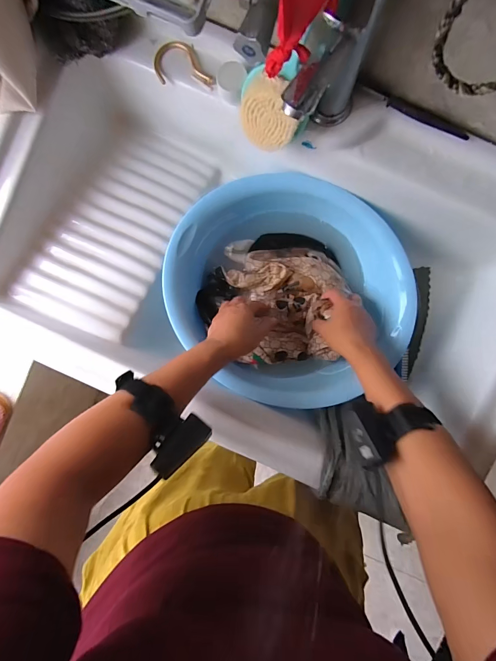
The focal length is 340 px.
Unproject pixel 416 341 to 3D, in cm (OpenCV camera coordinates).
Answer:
(31.8, 2.0, 63.3)

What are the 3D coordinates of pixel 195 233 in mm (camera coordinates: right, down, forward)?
(-84, -155, 536)

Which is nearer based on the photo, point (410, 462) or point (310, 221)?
point (410, 462)

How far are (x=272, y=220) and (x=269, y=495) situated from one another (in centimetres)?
43.4

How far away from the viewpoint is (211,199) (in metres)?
0.524

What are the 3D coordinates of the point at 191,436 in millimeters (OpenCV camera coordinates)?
(-61, 114, 361)

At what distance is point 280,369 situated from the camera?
1.959 ft

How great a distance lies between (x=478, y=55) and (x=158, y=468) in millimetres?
517

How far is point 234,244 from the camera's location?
589 mm

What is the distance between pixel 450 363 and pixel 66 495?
0.561 m

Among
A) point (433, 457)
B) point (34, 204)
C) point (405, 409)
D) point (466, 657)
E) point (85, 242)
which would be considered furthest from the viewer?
point (85, 242)

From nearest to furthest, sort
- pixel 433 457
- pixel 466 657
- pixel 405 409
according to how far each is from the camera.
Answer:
pixel 466 657
pixel 433 457
pixel 405 409

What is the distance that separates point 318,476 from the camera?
458mm

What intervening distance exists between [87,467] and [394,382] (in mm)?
352

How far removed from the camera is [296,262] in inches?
23.29

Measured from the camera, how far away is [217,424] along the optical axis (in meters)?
0.455

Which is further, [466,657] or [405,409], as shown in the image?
[405,409]

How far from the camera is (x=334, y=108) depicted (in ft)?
1.327

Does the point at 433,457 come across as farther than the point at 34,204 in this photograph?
No

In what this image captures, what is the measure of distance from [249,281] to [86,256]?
27.3 cm

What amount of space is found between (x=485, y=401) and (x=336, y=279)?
280mm

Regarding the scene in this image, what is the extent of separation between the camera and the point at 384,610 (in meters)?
0.823

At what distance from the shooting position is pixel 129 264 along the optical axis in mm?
559
